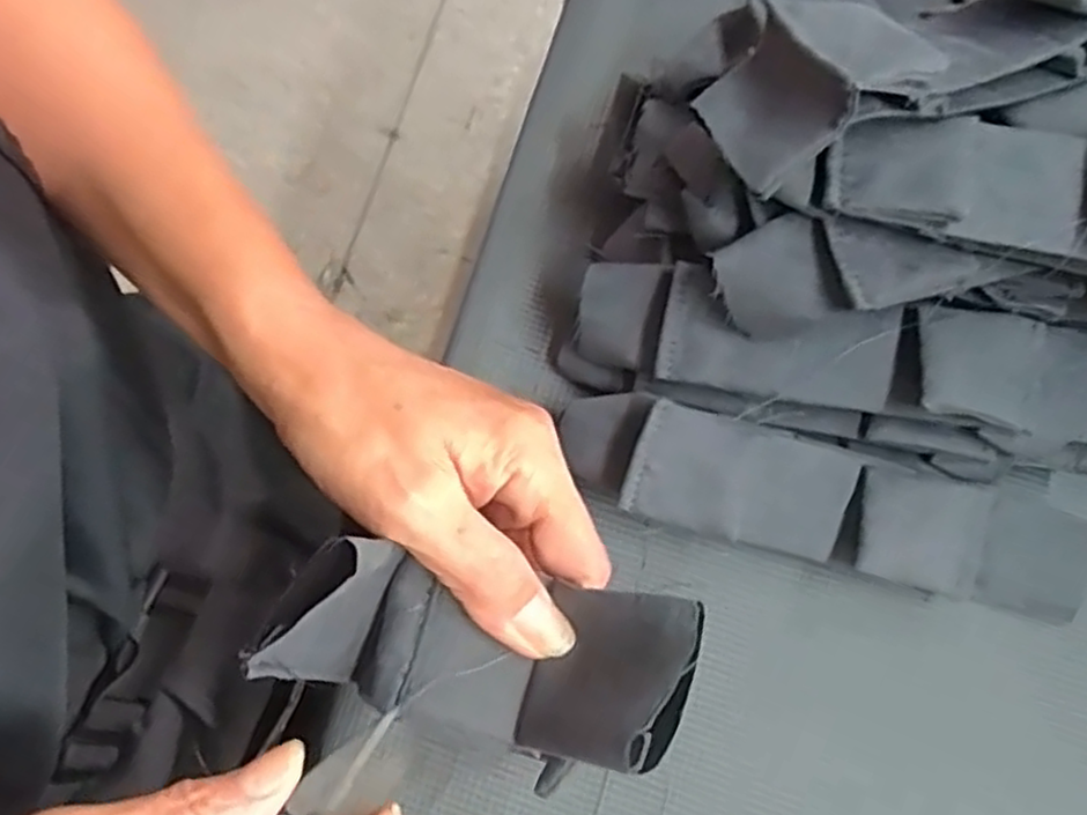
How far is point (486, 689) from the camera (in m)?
0.182
